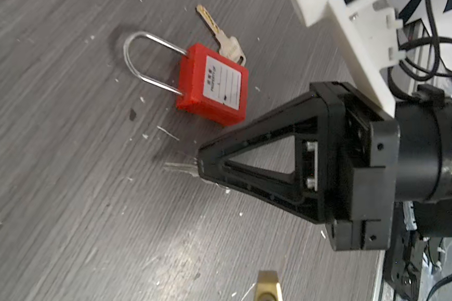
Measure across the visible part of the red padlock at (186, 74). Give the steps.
Actual size ~ 3.8 cm
Edge pixels: (176, 102), (198, 44)
Size in pixels = sqrt((198 - 176)**2 + (102 - 44)**2) = 62 px
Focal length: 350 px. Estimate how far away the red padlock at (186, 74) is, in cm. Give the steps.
Distance from the camera = focal length * actual size / size in pixels = 350 * 3.8 / 62 = 21.5 cm
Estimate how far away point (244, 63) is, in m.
0.283
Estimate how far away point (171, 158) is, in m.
0.223
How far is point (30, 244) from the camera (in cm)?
16.4
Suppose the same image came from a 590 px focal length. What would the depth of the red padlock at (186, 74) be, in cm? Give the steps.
Distance from the camera = focal length * actual size / size in pixels = 590 * 3.8 / 62 = 36.2 cm
